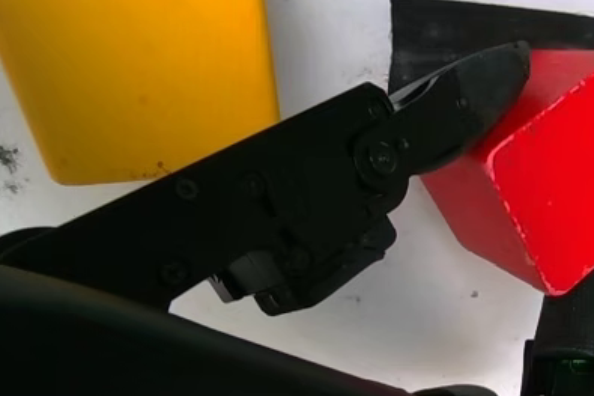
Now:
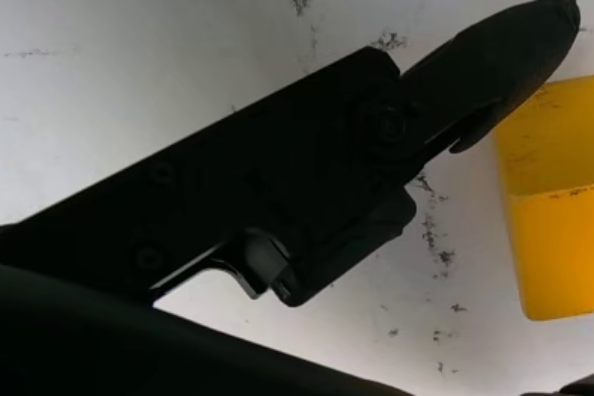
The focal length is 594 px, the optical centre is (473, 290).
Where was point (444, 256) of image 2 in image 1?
[1, 154]
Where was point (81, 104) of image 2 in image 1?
out of view
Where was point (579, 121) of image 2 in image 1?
out of view
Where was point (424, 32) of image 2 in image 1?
out of view
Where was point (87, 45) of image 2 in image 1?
out of view
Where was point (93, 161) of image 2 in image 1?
out of view
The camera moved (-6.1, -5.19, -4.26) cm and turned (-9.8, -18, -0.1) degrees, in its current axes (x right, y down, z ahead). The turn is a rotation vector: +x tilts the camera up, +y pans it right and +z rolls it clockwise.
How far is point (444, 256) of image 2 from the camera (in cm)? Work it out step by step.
In image 1: (1, 154)
Lens distortion: too large to triangulate
Depth: about 21.9 cm
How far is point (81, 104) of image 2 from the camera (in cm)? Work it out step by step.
In image 1: out of view, so can't triangulate
Depth: about 16.2 cm
